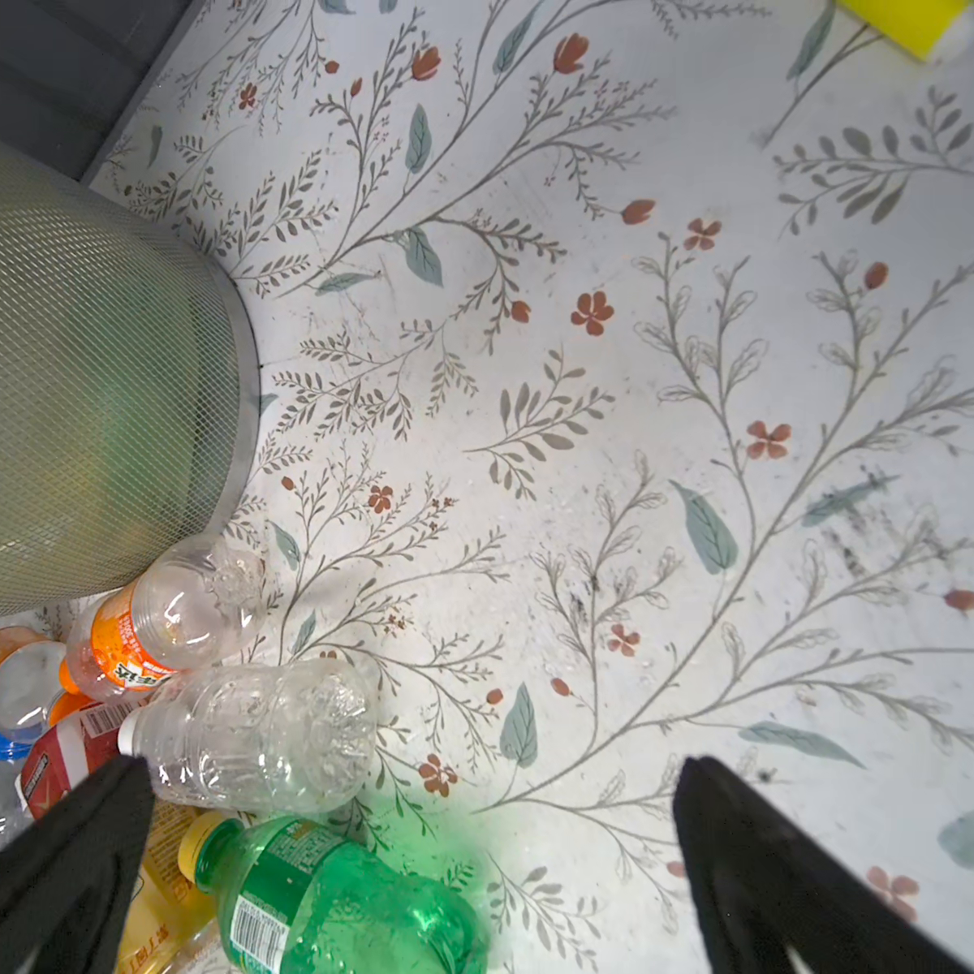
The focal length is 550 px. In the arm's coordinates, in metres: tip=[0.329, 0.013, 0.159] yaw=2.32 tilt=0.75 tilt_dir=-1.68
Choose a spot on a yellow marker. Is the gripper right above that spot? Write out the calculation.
Yellow marker: pixel (942, 32)
Spot straight below the gripper: (600, 633)
Offset right in the picture ≈ 0.109 m
Offset up in the picture ≈ 0.179 m
Picture right, in the arm's axes = (cos(yaw), sin(yaw)) = (cos(2.32), sin(2.32)) = (-0.681, 0.732)
Picture up, in the arm's axes = (-sin(yaw), cos(yaw)) = (-0.732, -0.681)
Move = offset right * picture right + offset up * picture up = 0.109 * (-0.681, 0.732) + 0.179 * (-0.732, -0.681) = (-0.205, -0.042) m
New position = tip + move = (0.329, 0.013) + (-0.205, -0.042) = (0.124, -0.029) m
Distance to move = sqrt((-0.205)^2 + (-0.042)^2) = 0.209 m
Lined up (within 0.02 m)? 0.209 >= 0.02, so no
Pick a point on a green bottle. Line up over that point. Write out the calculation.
Green bottle: pixel (315, 911)
Spot straight below the gripper: (600, 633)
Offset right in the picture ≈ -0.114 m
Offset up in the picture ≈ -0.114 m
Picture right, in the arm's axes = (cos(yaw), sin(yaw)) = (cos(2.32), sin(2.32)) = (-0.681, 0.732)
Picture up, in the arm's axes = (-sin(yaw), cos(yaw)) = (-0.732, -0.681)
Move = offset right * picture right + offset up * picture up = -0.114 * (-0.681, 0.732) + (-0.114) * (-0.732, -0.681) = (0.161, -0.006) m
New position = tip + move = (0.329, 0.013) + (0.161, -0.006) = (0.490, 0.007) m
Distance to move = sqrt(0.161^2 + (-0.006)^2) = 0.161 m
Lined up before the move (within 0.02 m)? 0.161 >= 0.02, so no
